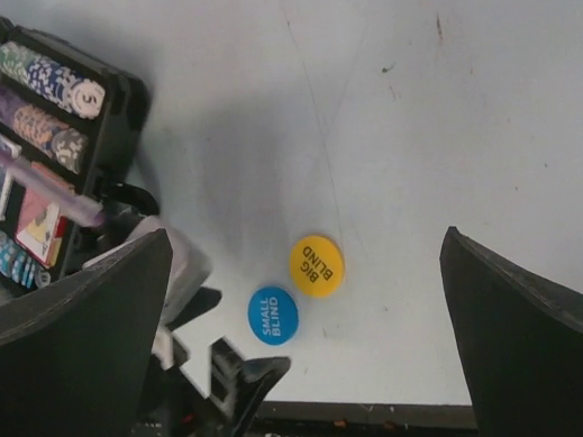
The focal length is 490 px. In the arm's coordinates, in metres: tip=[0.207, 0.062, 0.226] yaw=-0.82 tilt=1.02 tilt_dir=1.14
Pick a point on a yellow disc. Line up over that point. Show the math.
Yellow disc: at (316, 262)
Going straight down, the gripper lands at: (471, 214)
Offset right in the picture ≈ -0.122 m
Offset up in the picture ≈ -0.042 m
Picture right, in the arm's axes = (cos(yaw), sin(yaw)) = (cos(-0.82), sin(-0.82)) = (0.682, -0.731)
Picture up, in the arm's axes = (-sin(yaw), cos(yaw)) = (0.731, 0.682)
Move = offset right · picture right + offset up · picture up = -0.122 · (0.682, -0.731) + (-0.042) · (0.731, 0.682) = (-0.114, 0.061) m
New position = tip + move = (0.207, 0.062) + (-0.114, 0.061) = (0.093, 0.123) m
Length of the move = √((-0.114)² + 0.061²) = 0.129 m
Lined up before the move (within 0.02 m)? 0.129 ≥ 0.02, so no
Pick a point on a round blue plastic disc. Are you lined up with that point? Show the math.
Round blue plastic disc: at (273, 309)
Going straight down, the gripper lands at: (471, 214)
Offset right in the picture ≈ -0.165 m
Offset up in the picture ≈ -0.086 m
Picture right, in the arm's axes = (cos(yaw), sin(yaw)) = (cos(-0.82), sin(-0.82)) = (0.682, -0.731)
Picture up, in the arm's axes = (-sin(yaw), cos(yaw)) = (0.731, 0.682)
Move = offset right · picture right + offset up · picture up = -0.165 · (0.682, -0.731) + (-0.086) · (0.731, 0.682) = (-0.175, 0.062) m
New position = tip + move = (0.207, 0.062) + (-0.175, 0.062) = (0.032, 0.124) m
Length of the move = √((-0.175)² + 0.062²) = 0.186 m
Lined up (within 0.02 m)? 0.186 ≥ 0.02, so no
